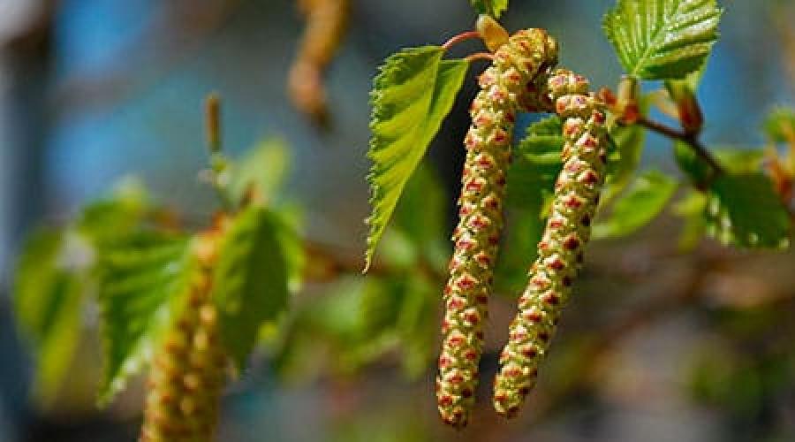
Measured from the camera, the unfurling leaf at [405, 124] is 21.4cm away.
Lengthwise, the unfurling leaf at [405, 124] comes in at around 2.9cm.
